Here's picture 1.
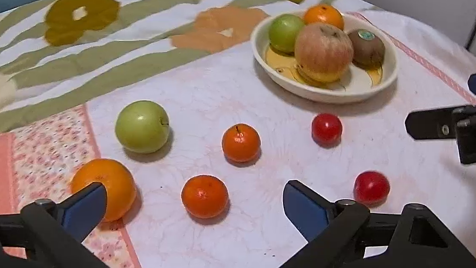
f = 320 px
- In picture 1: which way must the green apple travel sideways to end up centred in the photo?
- right
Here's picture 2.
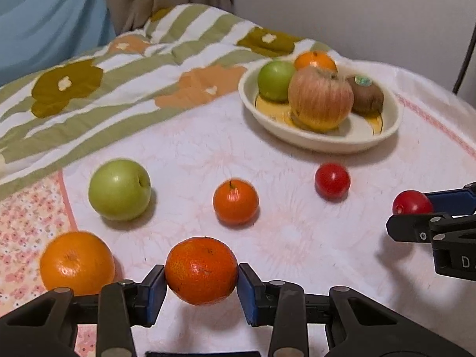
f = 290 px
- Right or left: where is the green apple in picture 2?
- left
